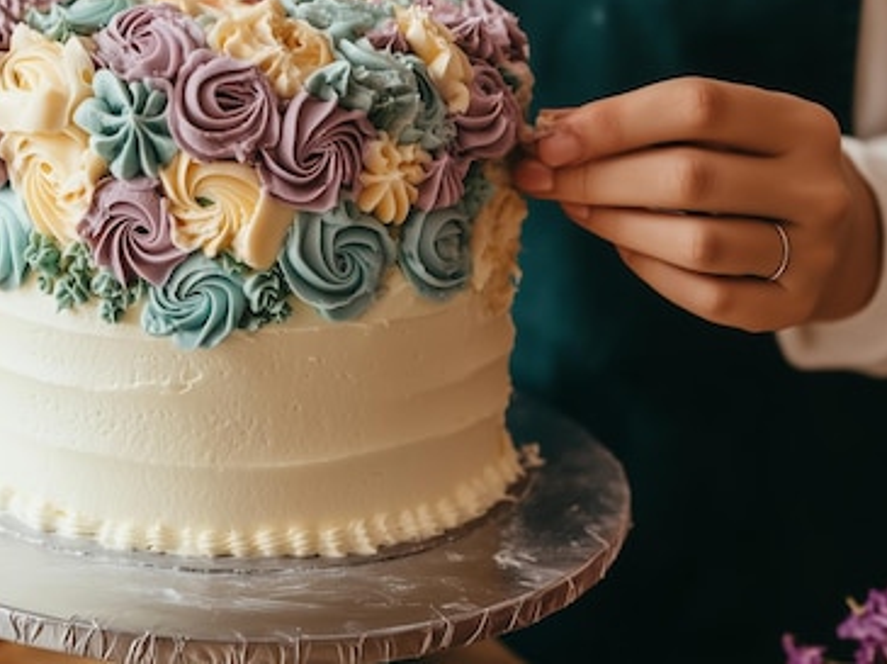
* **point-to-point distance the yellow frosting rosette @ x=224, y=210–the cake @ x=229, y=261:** 18 mm
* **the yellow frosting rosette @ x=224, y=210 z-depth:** 757 mm
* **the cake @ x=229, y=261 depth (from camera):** 762 mm
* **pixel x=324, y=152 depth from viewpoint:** 754 mm
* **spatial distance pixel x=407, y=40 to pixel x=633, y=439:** 275 mm
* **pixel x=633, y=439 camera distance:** 981 mm
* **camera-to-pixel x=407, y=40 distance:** 784 mm
